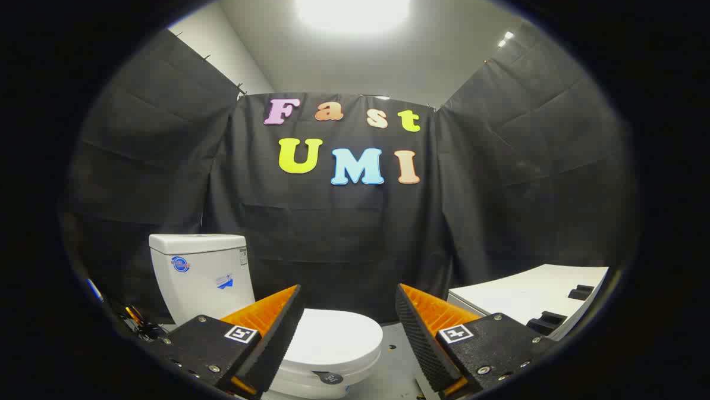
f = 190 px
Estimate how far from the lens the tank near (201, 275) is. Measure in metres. Depth: 0.352 metres.
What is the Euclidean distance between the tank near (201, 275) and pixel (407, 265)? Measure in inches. Around 48.5 inches, point to point.
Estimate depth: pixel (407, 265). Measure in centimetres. 126.5 centimetres.
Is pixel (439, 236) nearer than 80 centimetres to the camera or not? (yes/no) No.
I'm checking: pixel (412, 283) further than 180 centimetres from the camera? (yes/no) No.
